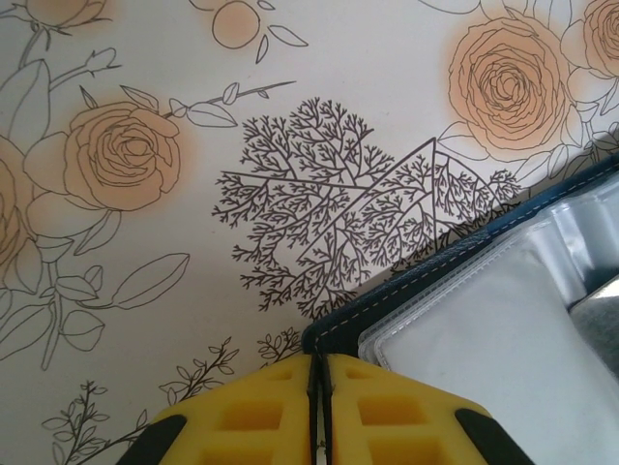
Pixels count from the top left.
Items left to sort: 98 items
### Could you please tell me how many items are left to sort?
98 items

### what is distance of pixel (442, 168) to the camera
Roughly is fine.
0.10 m

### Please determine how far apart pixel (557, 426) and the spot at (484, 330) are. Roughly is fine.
0.03 m

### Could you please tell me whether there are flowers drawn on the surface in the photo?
Yes, there are flowers drawn on the surface.

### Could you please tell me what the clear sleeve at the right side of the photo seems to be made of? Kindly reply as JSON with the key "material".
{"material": "clear plastic"}

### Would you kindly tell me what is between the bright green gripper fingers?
The gripper fingers are yellow, not green.

